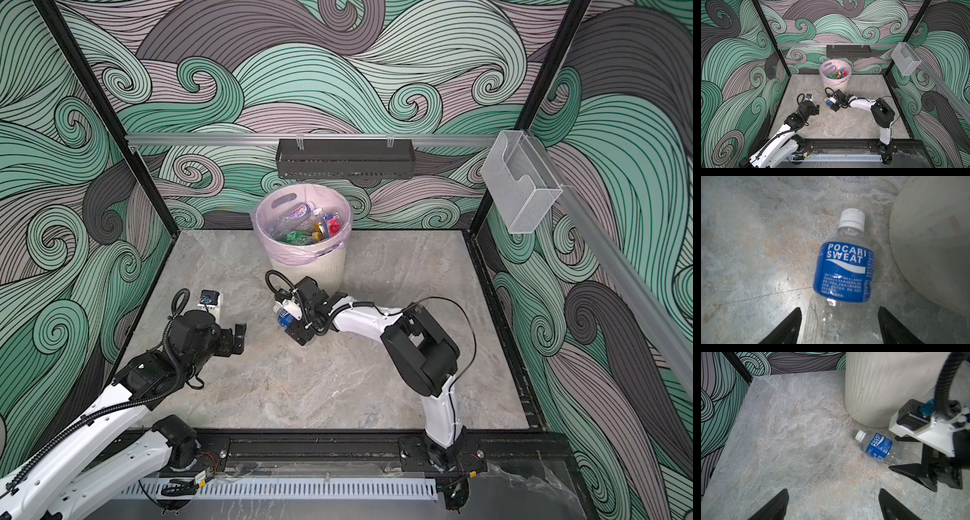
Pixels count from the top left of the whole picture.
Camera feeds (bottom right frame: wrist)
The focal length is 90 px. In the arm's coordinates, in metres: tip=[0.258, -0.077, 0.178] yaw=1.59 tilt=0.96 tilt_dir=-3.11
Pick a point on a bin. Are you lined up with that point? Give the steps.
Bin: at (882, 388)
Going straight down, the gripper lands at: (833, 492)
Error right in the picture ≈ 0.107 m
Error up in the picture ≈ 0.181 m
Picture right, in the arm's axes = (cos(yaw), sin(yaw)) = (cos(1.59), sin(1.59)) = (-0.019, 1.000)
Picture up, in the arm's axes = (-sin(yaw), cos(yaw)) = (-1.000, -0.019)
Move = error right · picture right + error up · picture up = 0.107 · (-0.019, 1.000) + 0.181 · (-1.000, -0.019) = (-0.183, 0.104) m
New position = tip + move = (0.258, -0.077) + (-0.183, 0.104) = (0.075, 0.027) m
Length of the move = √((-0.183)² + 0.104²) = 0.210 m
Lined up (within 0.02 m)? 0.210 ≥ 0.02, so no
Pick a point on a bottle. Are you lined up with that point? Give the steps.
Bottle: at (876, 446)
Going straight down, the gripper lands at: (833, 492)
Error right in the picture ≈ 0.108 m
Error up in the picture ≈ 0.094 m
Picture right, in the arm's axes = (cos(yaw), sin(yaw)) = (cos(1.59), sin(1.59)) = (-0.019, 1.000)
Picture up, in the arm's axes = (-sin(yaw), cos(yaw)) = (-1.000, -0.019)
Move = error right · picture right + error up · picture up = 0.108 · (-0.019, 1.000) + 0.094 · (-1.000, -0.019) = (-0.096, 0.106) m
New position = tip + move = (0.258, -0.077) + (-0.096, 0.106) = (0.162, 0.029) m
Length of the move = √((-0.096)² + 0.106²) = 0.143 m
Lined up (within 0.02 m)? 0.143 ≥ 0.02, so no
